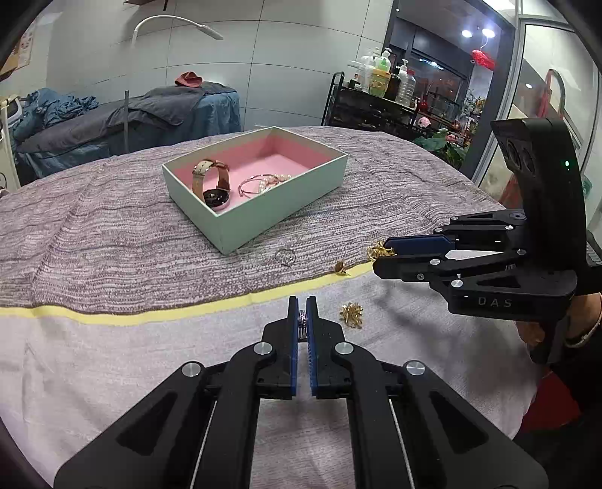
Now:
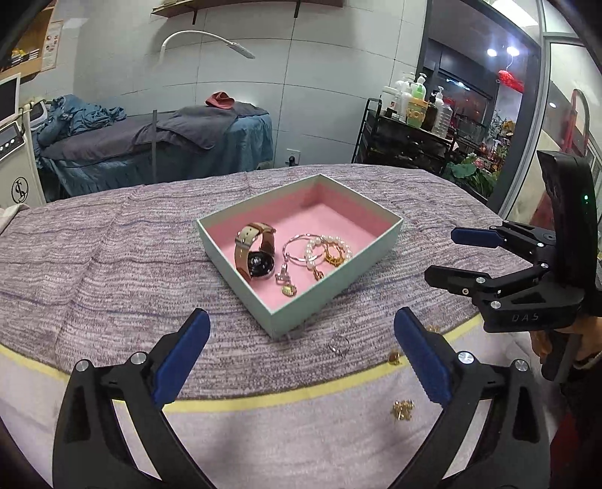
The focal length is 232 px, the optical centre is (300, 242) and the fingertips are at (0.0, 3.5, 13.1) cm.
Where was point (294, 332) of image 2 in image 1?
[243, 248]
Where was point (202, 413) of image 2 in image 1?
[154, 322]
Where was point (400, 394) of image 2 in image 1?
[349, 301]
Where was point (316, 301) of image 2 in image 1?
[263, 213]
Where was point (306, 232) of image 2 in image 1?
[261, 173]
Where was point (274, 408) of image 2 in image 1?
[220, 313]
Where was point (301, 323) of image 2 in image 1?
[249, 240]
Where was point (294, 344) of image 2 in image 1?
[242, 257]
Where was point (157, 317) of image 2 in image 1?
[123, 247]
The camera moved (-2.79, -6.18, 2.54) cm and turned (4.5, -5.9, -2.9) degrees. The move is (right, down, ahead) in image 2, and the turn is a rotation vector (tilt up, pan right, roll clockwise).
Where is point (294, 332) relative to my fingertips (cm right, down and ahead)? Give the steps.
Same point in image 1: (243, 248)
Lens distortion: too large to triangulate
Estimated depth ≈ 20.3 cm
Right of the camera ≈ -0.6 cm
Down from the camera ≈ 8.3 cm
From the fingertips = (right, down, depth) − fingertips = (-0.6, 8.3, 20.3) − (0.0, 3.5, 13.1) = (-0.6, 4.8, 7.2) cm
Between the fingers? no
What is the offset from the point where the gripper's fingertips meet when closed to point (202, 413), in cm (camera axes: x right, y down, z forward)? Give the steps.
Same point in image 1: (154, 322)
Lens distortion: too large to triangulate
Estimated depth ≈ 13.0 cm
Right of the camera ≈ -7.5 cm
Down from the camera ≈ 13.1 cm
From the fingertips = (right, down, depth) − fingertips = (-7.5, 13.1, 13.0) − (0.0, 3.5, 13.1) = (-7.5, 9.6, -0.1) cm
Between the fingers? no
